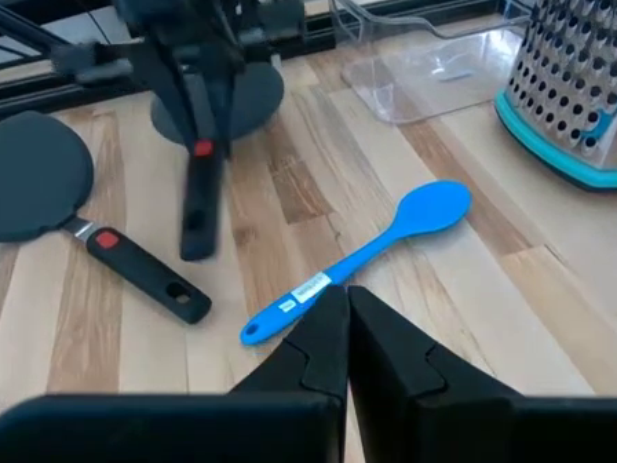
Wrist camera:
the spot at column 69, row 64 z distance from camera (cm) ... 30.7
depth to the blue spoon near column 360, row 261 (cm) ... 31.0
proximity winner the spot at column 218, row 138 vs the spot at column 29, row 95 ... spot at column 218, row 138
